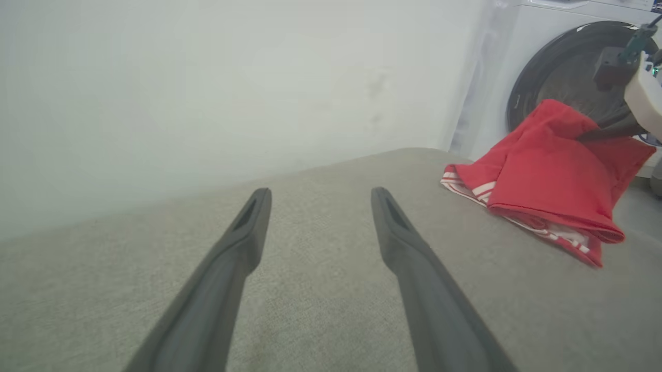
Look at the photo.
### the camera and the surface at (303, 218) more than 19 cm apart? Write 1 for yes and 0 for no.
1

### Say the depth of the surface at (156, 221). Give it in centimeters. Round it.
Somewhere near 28 cm.

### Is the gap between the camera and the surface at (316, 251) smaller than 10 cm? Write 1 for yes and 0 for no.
0

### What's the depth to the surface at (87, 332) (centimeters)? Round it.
That's 16 cm.

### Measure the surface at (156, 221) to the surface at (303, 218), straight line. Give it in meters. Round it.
Approximately 0.17 m.

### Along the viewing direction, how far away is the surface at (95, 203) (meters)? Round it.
Maybe 0.42 m.

